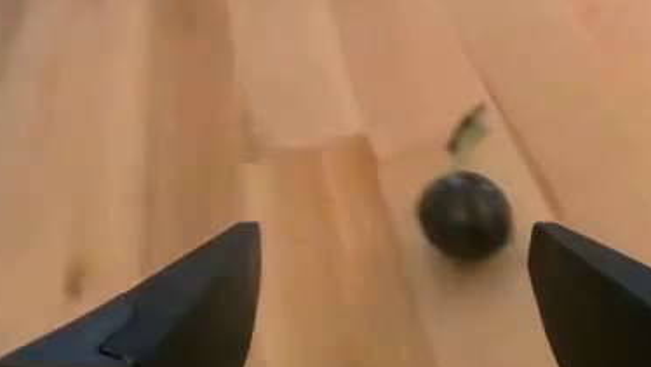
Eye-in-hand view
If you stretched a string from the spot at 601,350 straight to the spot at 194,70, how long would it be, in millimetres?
193 mm
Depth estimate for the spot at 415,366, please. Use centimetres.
14.3 cm
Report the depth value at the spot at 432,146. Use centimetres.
18.1 cm
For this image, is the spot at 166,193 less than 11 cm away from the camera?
no
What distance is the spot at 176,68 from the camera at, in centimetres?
23.7 cm
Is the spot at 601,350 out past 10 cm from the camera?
no
